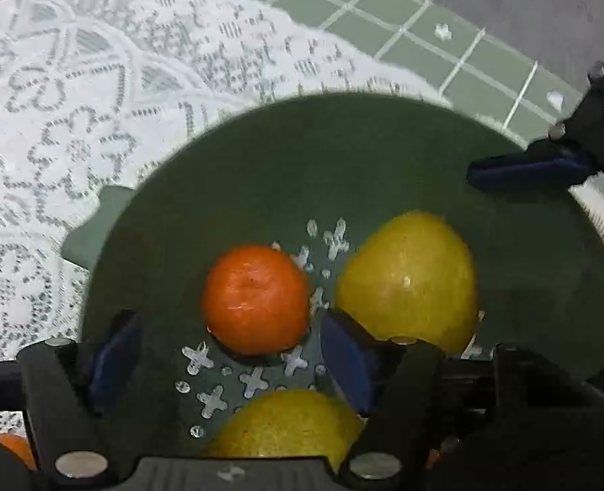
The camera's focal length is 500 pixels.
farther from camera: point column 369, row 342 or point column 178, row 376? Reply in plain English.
I think point column 178, row 376.
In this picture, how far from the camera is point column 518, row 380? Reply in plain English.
Roughly 90 mm.
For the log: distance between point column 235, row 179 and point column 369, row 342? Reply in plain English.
About 104 mm, straight-line.
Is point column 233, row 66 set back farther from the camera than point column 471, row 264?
yep
